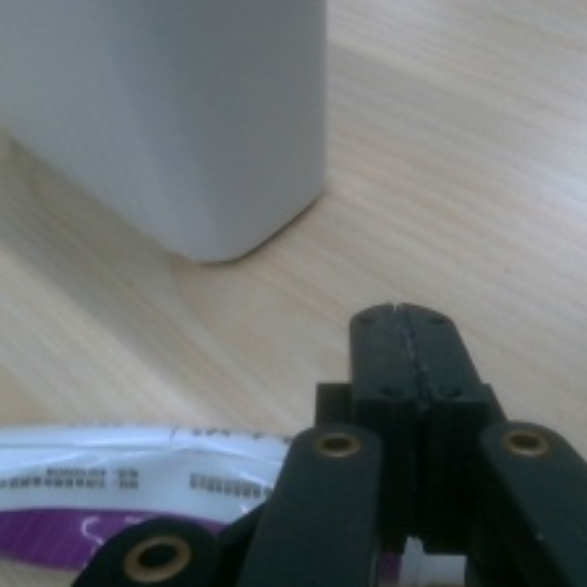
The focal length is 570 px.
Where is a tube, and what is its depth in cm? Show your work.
Location: (27, 502)
Edges: (40, 426), (40, 564)
Size in the image = 564 − 426 = 138 px
True size ≈ 3.1 cm
Depth = focal length × true size / size in the image = 570 × 3.1 / 138 = 12.8 cm
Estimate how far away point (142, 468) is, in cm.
12.3
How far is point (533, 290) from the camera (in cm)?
18.5
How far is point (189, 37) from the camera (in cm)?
13.0
